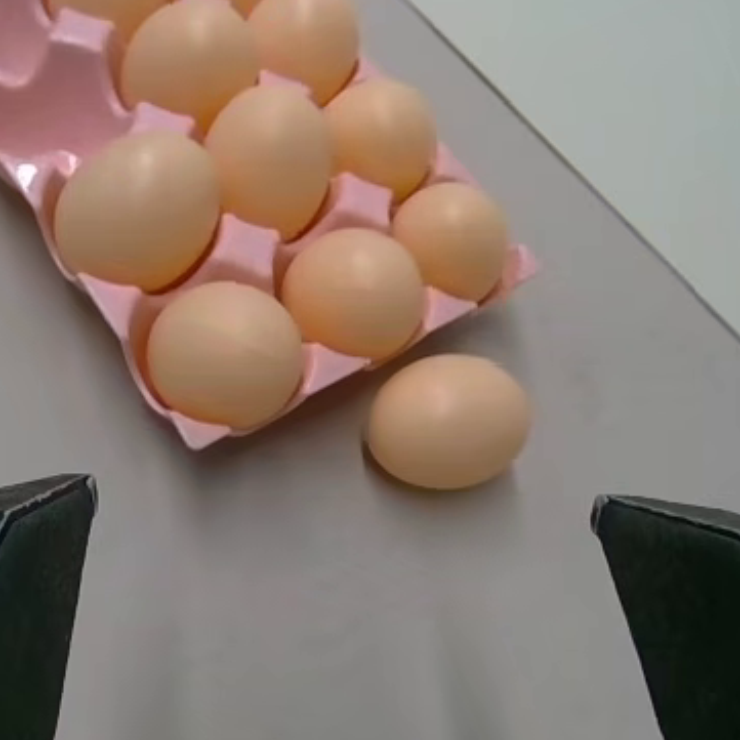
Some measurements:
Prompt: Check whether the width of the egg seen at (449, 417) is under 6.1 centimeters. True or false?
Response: True

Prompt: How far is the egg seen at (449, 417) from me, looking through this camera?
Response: Around 8 inches

